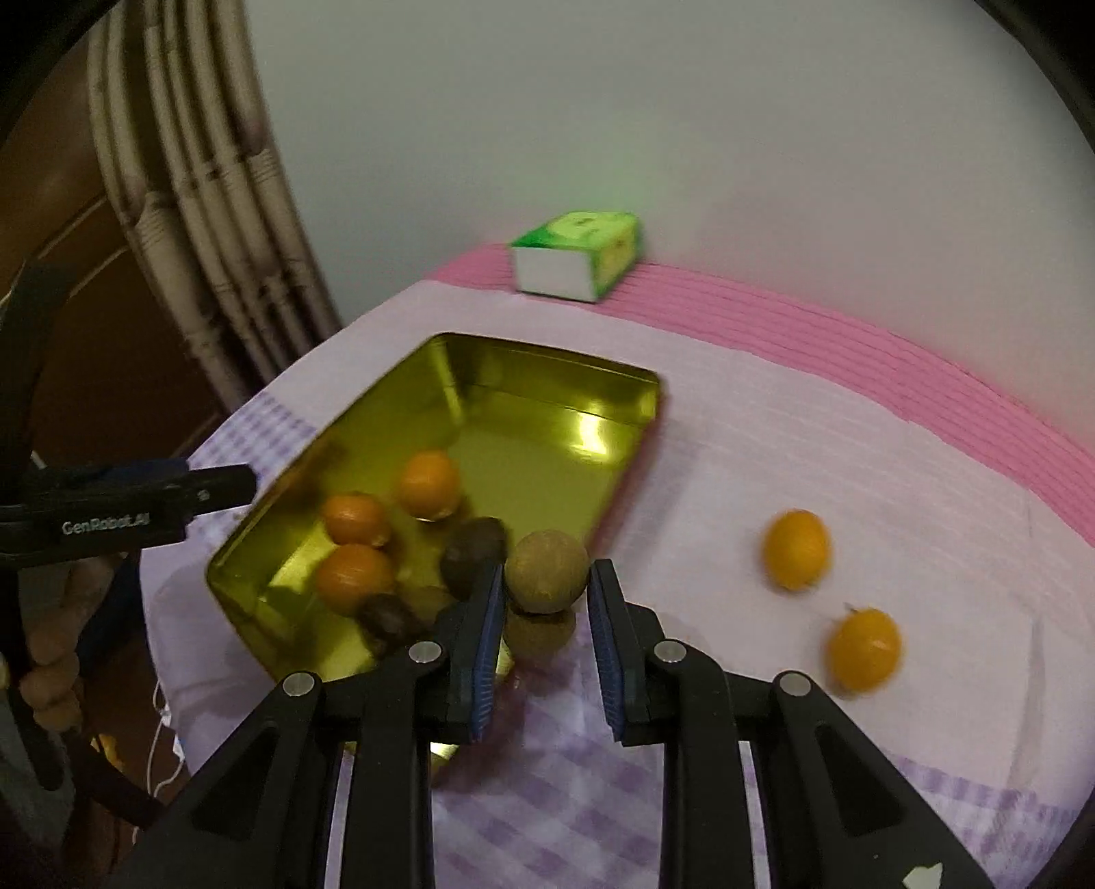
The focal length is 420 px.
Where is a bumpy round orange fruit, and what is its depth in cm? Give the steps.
Location: (428, 489)
Endpoints: (429, 450), (429, 520)
Apparent span = 520 - 450 = 70 px
True span ≈ 3.8 cm
Depth = focal length * true span / apparent span = 420 * 3.8 / 70 = 22.8 cm
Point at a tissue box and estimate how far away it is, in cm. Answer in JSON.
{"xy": [575, 254], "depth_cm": 35.9}
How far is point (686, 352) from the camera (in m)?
0.32
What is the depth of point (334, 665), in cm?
18.0
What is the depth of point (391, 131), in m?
0.49
